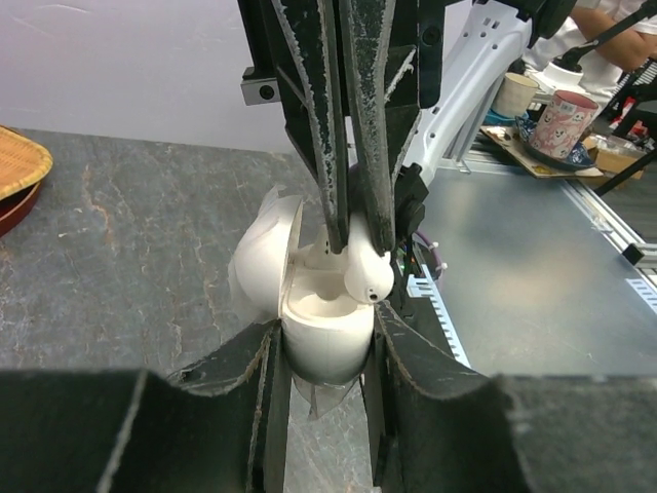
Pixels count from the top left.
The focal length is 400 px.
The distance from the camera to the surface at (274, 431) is 9.0 centimetres.
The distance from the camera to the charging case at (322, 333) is 9.5 centimetres.
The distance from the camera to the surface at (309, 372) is 10.3 centimetres.
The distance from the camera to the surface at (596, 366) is 48.0 centimetres.
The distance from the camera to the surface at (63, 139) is 60.0 centimetres.
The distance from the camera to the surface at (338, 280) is 11.1 centimetres.
